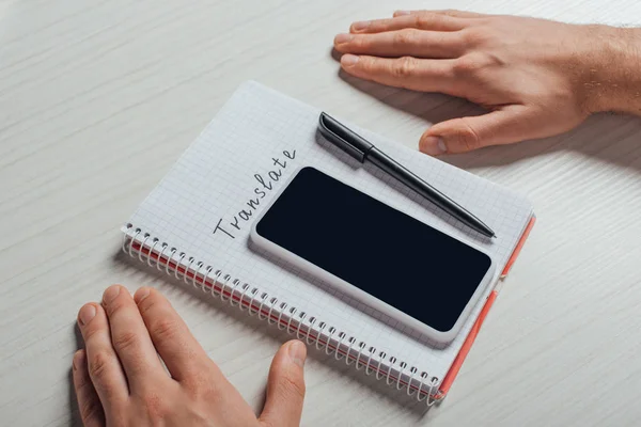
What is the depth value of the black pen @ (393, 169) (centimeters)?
about 66.5 centimeters
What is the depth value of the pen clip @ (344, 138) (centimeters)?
about 67.8 centimeters
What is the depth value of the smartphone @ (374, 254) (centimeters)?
about 62.9 centimeters
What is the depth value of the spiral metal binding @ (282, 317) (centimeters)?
about 62.4 centimeters
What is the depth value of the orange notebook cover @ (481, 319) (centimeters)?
about 62.9 centimeters
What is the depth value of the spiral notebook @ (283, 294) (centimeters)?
about 62.7 centimeters
